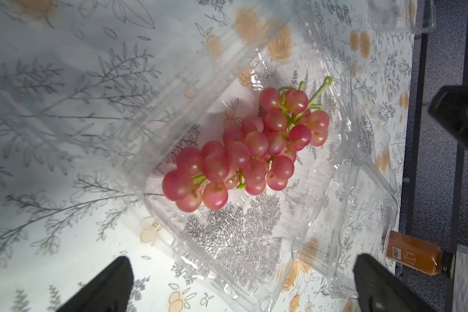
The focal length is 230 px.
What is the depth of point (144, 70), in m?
0.144
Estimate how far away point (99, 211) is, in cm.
13.2
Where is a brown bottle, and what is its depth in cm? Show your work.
Pixel: (412, 251)
Edges: (416, 269), (425, 241)
Apparent size = √((425 - 416)² + (269 - 241)²) = 29 px
Actual size ≈ 5.2 cm
Depth = focal length · actual size / apparent size = 230 · 5.2 / 29 = 41.2 cm
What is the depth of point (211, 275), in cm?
18.8
